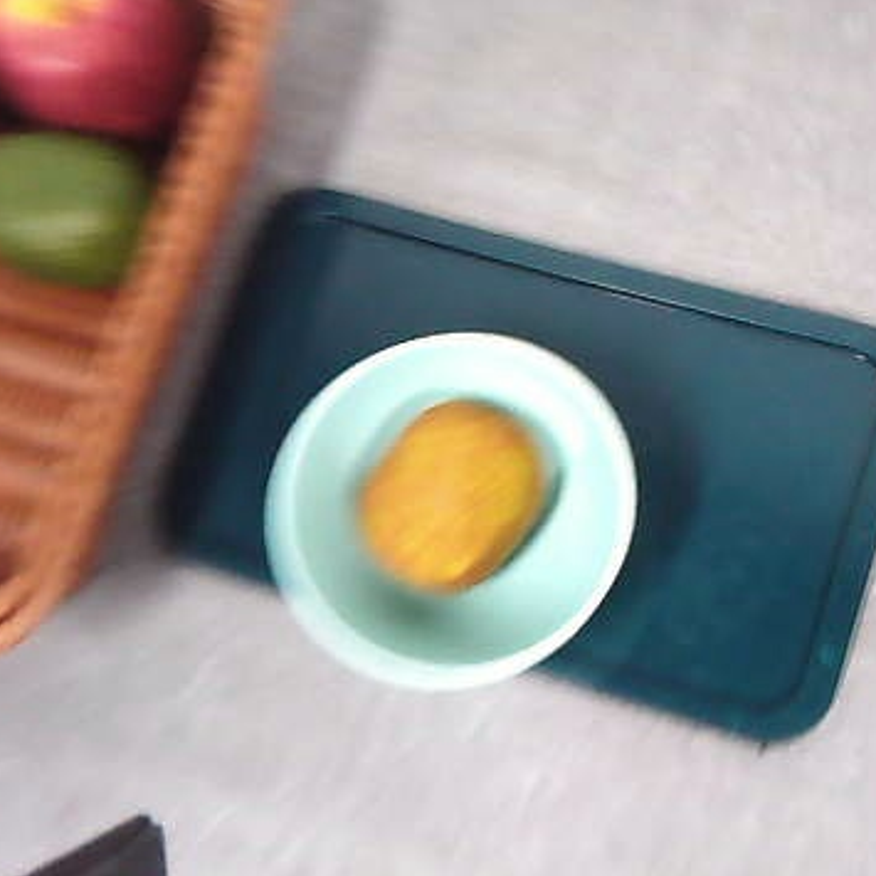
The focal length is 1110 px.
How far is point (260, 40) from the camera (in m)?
0.403
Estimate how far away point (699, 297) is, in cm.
42.7
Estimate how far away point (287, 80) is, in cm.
46.8
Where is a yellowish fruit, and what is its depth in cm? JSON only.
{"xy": [55, 208], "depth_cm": 40.2}
